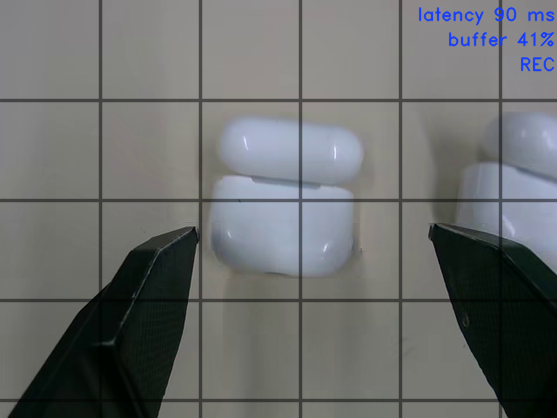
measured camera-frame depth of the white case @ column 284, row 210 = 119 millimeters
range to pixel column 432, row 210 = 148 millimeters
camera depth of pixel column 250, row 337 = 127 millimeters
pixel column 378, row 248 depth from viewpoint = 139 millimeters
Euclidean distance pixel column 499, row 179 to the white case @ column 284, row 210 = 89 millimeters
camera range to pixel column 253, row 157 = 118 millimeters
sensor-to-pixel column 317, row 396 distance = 125 millimeters
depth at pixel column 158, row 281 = 71 millimeters
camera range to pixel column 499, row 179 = 135 millimeters
